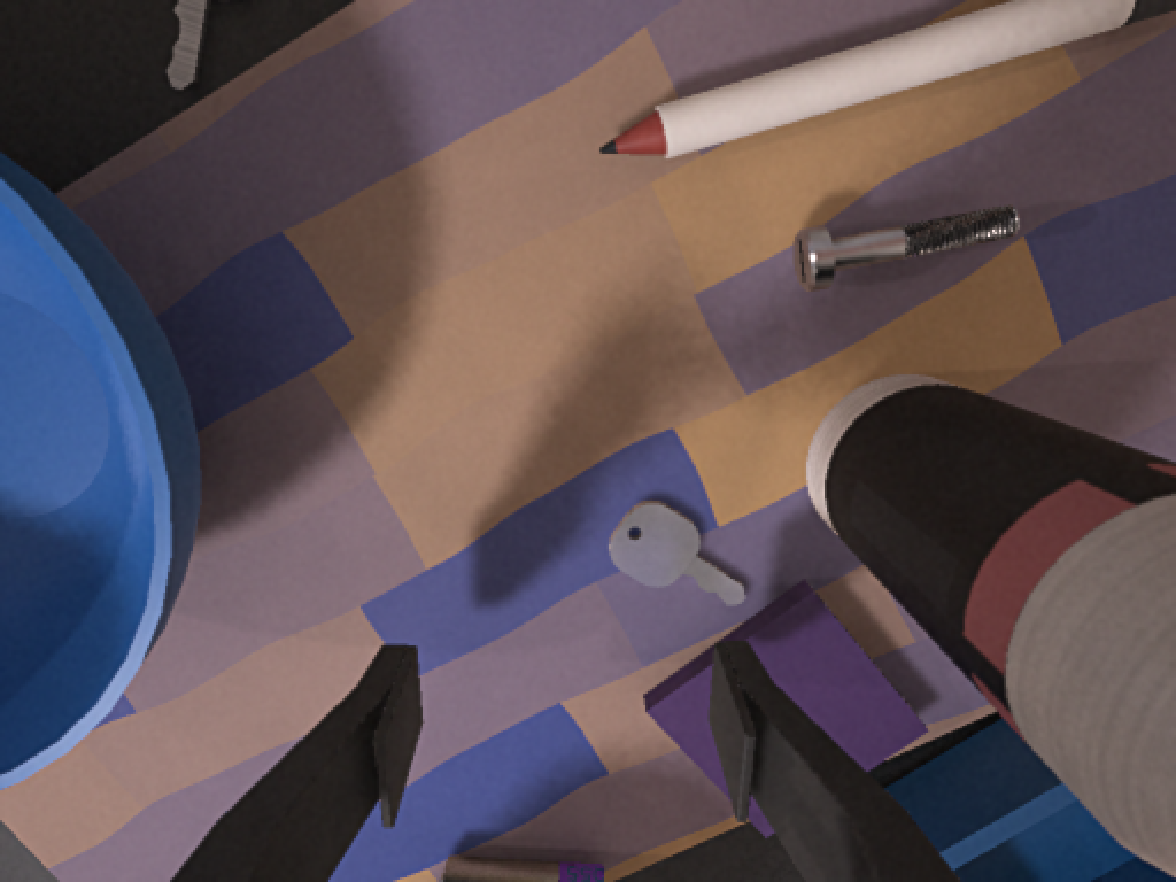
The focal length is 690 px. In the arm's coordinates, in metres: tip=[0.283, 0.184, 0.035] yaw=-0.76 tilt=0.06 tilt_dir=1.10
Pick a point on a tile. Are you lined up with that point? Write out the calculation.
Tile: at (809, 674)
Where the gripper would land: (568, 628)
Gap right in the picture ≈ 0.069 m
Gap up in the picture ≈ -0.010 m
Picture right, in the arm's axes = (cos(yaw), sin(yaw)) = (cos(-0.76), sin(-0.76)) = (0.725, -0.689)
Picture up, in the arm's axes = (-sin(yaw), cos(yaw)) = (0.689, 0.725)
Move = gap right × picture right + gap up × picture up = 0.069 × (0.725, -0.689) + (-0.010) × (0.689, 0.725) = (0.043, -0.055) m
Target = tip + move = (0.283, 0.184) + (0.043, -0.055) = (0.326, 0.129) m
Length of the move = √(0.043² + (-0.055)²) = 0.070 m
Lined up (within 0.02 m)? 0.070 ≥ 0.02, so no
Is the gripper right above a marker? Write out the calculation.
Marker: at (876, 72)
Where the gripper would land: (568, 628)
Gap right in the picture ≈ 0.068 m
Gap up in the picture ≈ 0.146 m
Picture right, in the arm's axes = (cos(yaw), sin(yaw)) = (cos(-0.76), sin(-0.76)) = (0.725, -0.689)
Picture up, in the arm's axes = (-sin(yaw), cos(yaw)) = (0.689, 0.725)
Move = gap right × picture right + gap up × picture up = 0.068 × (0.725, -0.689) + 0.146 × (0.689, 0.725) = (0.150, 0.059) m
Target = tip + move = (0.283, 0.184) + (0.150, 0.059) = (0.433, 0.243) m
Length of the move = √(0.150² + 0.059²) = 0.161 m
Lined up (within 0.02 m)? 0.161 ≥ 0.02, so no
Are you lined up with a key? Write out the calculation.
Key: at (667, 552)
Where the gripper would land: (568, 628)
Gap right in the picture ≈ 0.028 m
Gap up in the picture ≈ 0.026 m
Picture right, in the arm's axes = (cos(yaw), sin(yaw)) = (cos(-0.76), sin(-0.76)) = (0.725, -0.689)
Picture up, in the arm's axes = (-sin(yaw), cos(yaw)) = (0.689, 0.725)
Move = gap right × picture right + gap up × picture up = 0.028 × (0.725, -0.689) + 0.026 × (0.689, 0.725) = (0.038, 0.000) m
Target = tip + move = (0.283, 0.184) + (0.038, 0.000) = (0.321, 0.184) m
Length of the move = √(0.038² + 0.000²) = 0.038 m
Lined up (within 0.02 m)? 0.038 ≥ 0.02, so no
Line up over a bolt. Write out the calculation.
Bolt: at (894, 242)
Where the gripper would land: (568, 628)
Gap right in the picture ≈ 0.077 m
Gap up in the picture ≈ 0.109 m
Picture right, in the arm's axes = (cos(yaw), sin(yaw)) = (cos(-0.76), sin(-0.76)) = (0.725, -0.689)
Picture up, in the arm's axes = (-sin(yaw), cos(yaw)) = (0.689, 0.725)
Move = gap right × picture right + gap up × picture up = 0.077 × (0.725, -0.689) + 0.109 × (0.689, 0.725) = (0.131, 0.026) m
Target = tip + move = (0.283, 0.184) + (0.131, 0.026) = (0.414, 0.210) m
Length of the move = √(0.131² + 0.026²) = 0.134 m
Lined up to begin with (within 0.02 m)? 0.134 ≥ 0.02, so no
